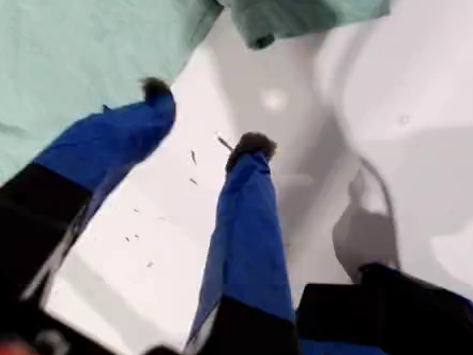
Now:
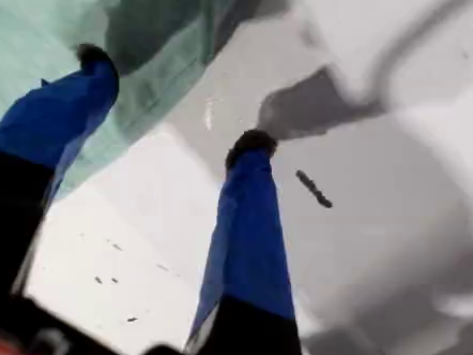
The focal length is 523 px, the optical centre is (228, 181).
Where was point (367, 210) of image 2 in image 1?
[267, 132]
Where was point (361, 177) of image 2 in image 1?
[259, 112]
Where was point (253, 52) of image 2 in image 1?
[197, 53]
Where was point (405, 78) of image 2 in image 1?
[265, 53]
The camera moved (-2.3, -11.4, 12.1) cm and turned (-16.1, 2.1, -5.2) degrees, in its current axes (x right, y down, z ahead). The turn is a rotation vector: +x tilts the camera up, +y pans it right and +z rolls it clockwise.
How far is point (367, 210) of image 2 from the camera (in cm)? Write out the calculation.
Match in image 1: (267, 132)
Lens distortion: small
Corrected for the turn = (267, 132) rotated by (16.1, -2.1, 5.2) degrees = (261, -21)
Disparity in y = -21 - 210 = -231 px
Pixels from centre = -21 - 181 = -202 px
Depth = (focal length * move down - pixels from centre * move ahead) / disparity = (523 * (-11.4) - (-202) * 12.1) / (-231) = (-5962.2 - (-2444.2)) / (-231) = -3518 / (-231) = 15.2 cm
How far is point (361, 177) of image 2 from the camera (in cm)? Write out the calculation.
Match in image 1: (259, 112)
Lens distortion: small
Corrected for the turn = (259, 112) rotated by (16.1, -2.1, 5.2) degrees = (255, -45)
Disparity in y = -45 - 177 = -222 px
Pixels from centre = -45 - 181 = -226 px
Depth = (focal length * move down - pixels from centre * move ahead) / disparity = (523 * (-11.4) - (-226) * 12.1) / (-222) = (-5962.2 - (-2734.6)) / (-222) = -3227.6 / (-222) = 14.5 cm
